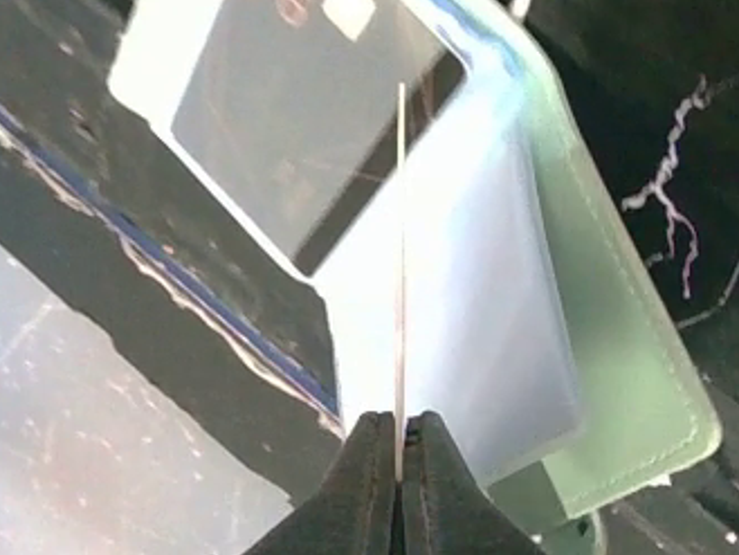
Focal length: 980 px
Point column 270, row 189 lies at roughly 24 centimeters from the camera.
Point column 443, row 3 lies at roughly 18 centimeters from the camera.
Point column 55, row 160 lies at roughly 30 centimeters from the camera.
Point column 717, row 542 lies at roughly 23 centimeters from the camera.
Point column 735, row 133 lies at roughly 17 centimeters from the camera.
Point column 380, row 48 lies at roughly 20 centimeters from the camera.
